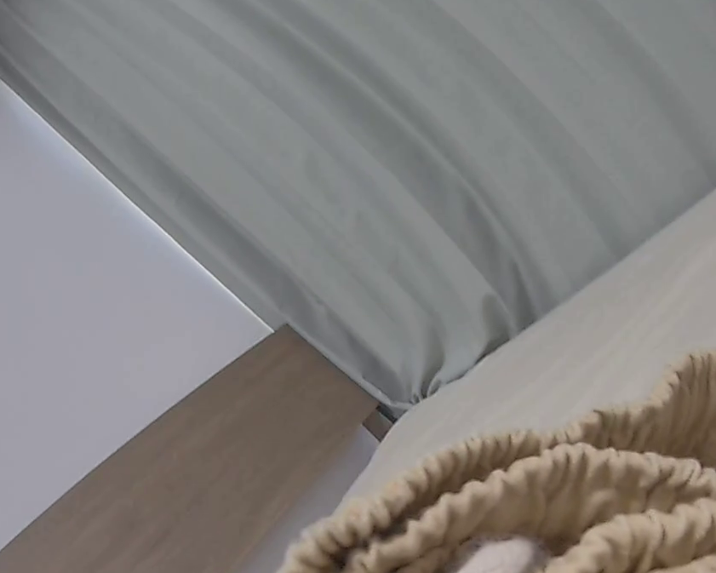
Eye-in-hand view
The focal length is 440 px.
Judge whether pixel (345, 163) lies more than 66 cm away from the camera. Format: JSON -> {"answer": true}
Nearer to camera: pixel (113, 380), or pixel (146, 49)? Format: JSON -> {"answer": "pixel (113, 380)"}
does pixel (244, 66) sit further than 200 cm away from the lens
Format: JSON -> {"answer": false}
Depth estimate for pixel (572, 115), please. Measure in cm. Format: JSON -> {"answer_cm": 81.8}
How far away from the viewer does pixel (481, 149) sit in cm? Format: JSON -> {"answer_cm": 94.2}
